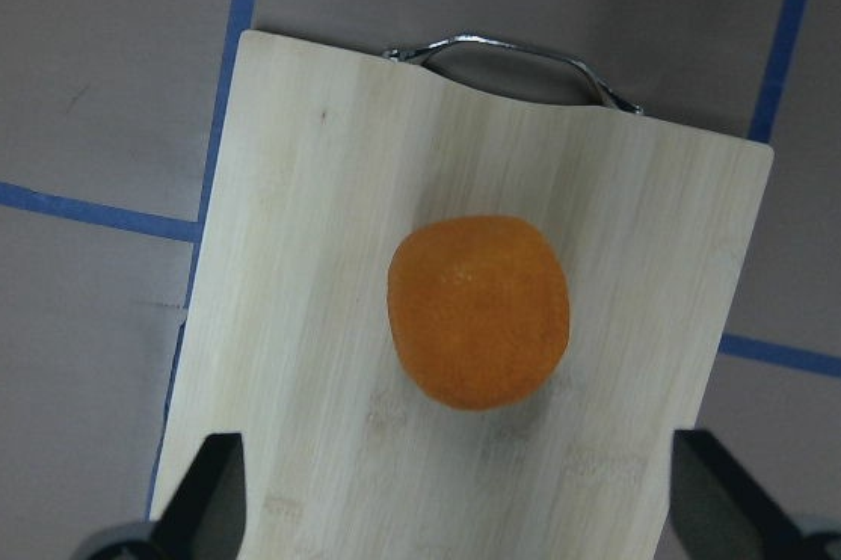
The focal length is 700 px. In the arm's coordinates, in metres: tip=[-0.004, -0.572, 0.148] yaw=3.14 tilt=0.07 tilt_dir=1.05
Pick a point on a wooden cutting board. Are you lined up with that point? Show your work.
Wooden cutting board: at (351, 148)
Spot straight below the gripper: (441, 335)
Gap right in the image ≈ -0.035 m
Gap up in the image ≈ 0.057 m
Image right, in the arm's axes = (cos(yaw), sin(yaw)) = (cos(3.14), sin(3.14)) = (-1.000, 0.002)
Image up, in the arm's axes = (-sin(yaw), cos(yaw)) = (-0.002, -1.000)
Move = gap right * image right + gap up * image up = -0.035 * (-1.000, 0.002) + 0.057 * (-0.002, -1.000) = (0.035, -0.057) m
Goal = tip + move = (-0.004, -0.572) + (0.035, -0.057) = (0.031, -0.629) m
Distance to move = sqrt(0.035^2 + (-0.057)^2) = 0.067 m
Lined up (within 0.02 m)? 0.067 >= 0.02, so no
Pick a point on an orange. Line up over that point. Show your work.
Orange: at (477, 304)
Spot straight below the gripper: (441, 335)
Gap right in the image ≈ 0.013 m
Gap up in the image ≈ 0.010 m
Image right, in the arm's axes = (cos(yaw), sin(yaw)) = (cos(3.14), sin(3.14)) = (-1.000, 0.002)
Image up, in the arm's axes = (-sin(yaw), cos(yaw)) = (-0.002, -1.000)
Move = gap right * image right + gap up * image up = 0.013 * (-1.000, 0.002) + 0.010 * (-0.002, -1.000) = (-0.013, -0.010) m
Goal = tip + move = (-0.004, -0.572) + (-0.013, -0.010) = (-0.017, -0.582) m
Distance to move = sqrt((-0.013)^2 + (-0.010)^2) = 0.016 m
Lined up before the move (within 0.02 m)? 0.016 < 0.02, so yes
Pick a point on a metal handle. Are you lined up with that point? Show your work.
Metal handle: at (417, 55)
Spot straight below the gripper: (441, 335)
Gap right in the image ≈ -0.007 m
Gap up in the image ≈ 0.095 m
Image right, in the arm's axes = (cos(yaw), sin(yaw)) = (cos(3.14), sin(3.14)) = (-1.000, 0.002)
Image up, in the arm's axes = (-sin(yaw), cos(yaw)) = (-0.002, -1.000)
Move = gap right * image right + gap up * image up = -0.007 * (-1.000, 0.002) + 0.095 * (-0.002, -1.000) = (0.007, -0.095) m
Goal = tip + move = (-0.004, -0.572) + (0.007, -0.095) = (0.003, -0.667) m
Distance to move = sqrt(0.007^2 + (-0.095)^2) = 0.095 m
Lined up (within 0.02 m)? 0.095 >= 0.02, so no
